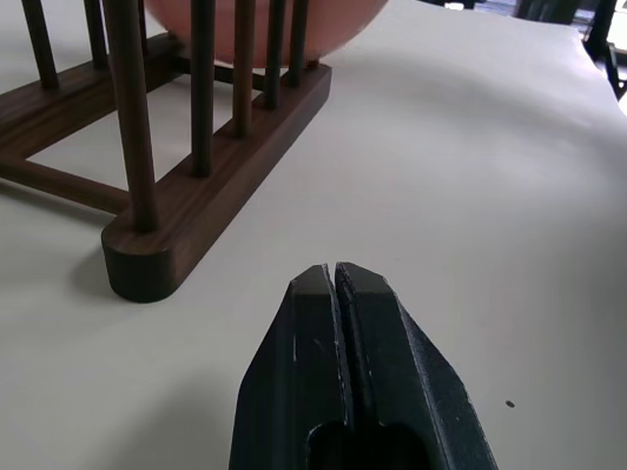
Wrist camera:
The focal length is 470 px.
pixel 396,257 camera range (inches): 7
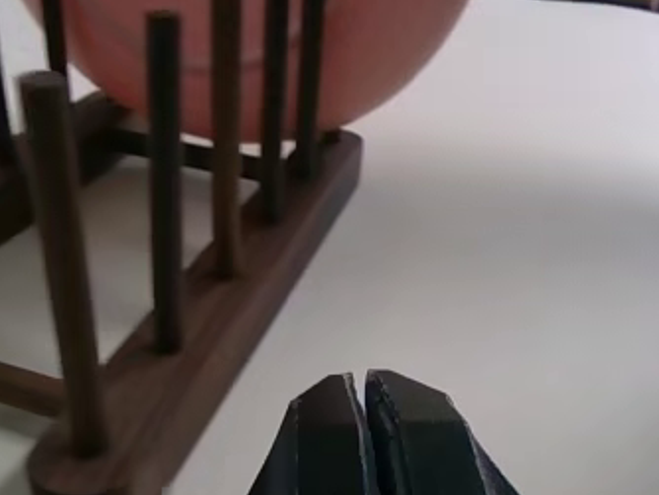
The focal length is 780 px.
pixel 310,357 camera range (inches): 9
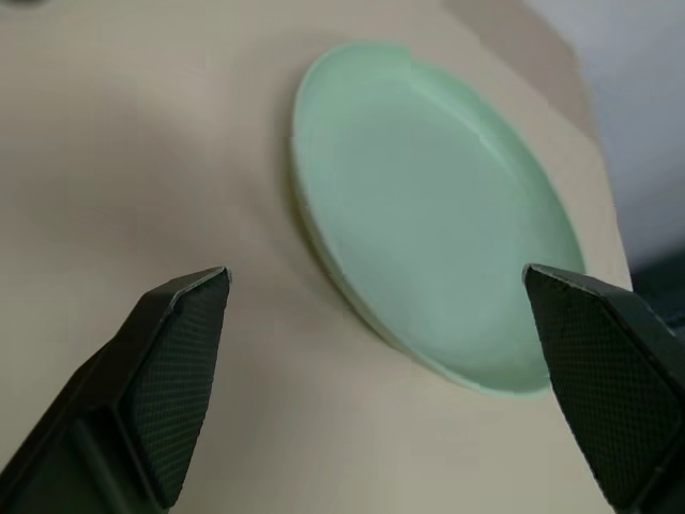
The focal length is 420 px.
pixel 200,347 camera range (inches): 3
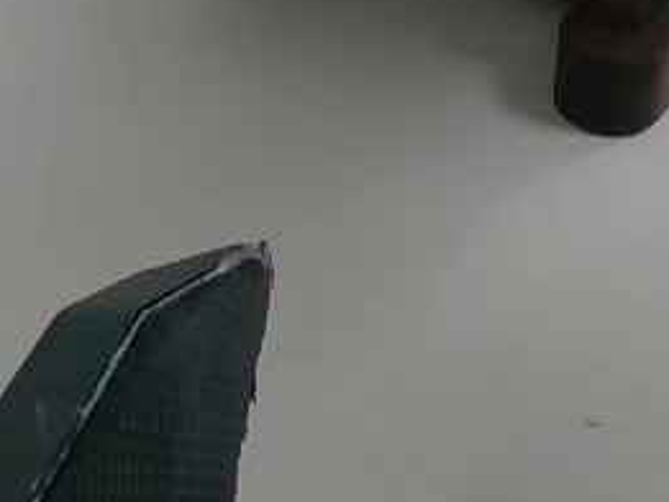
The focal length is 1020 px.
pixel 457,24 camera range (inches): 9
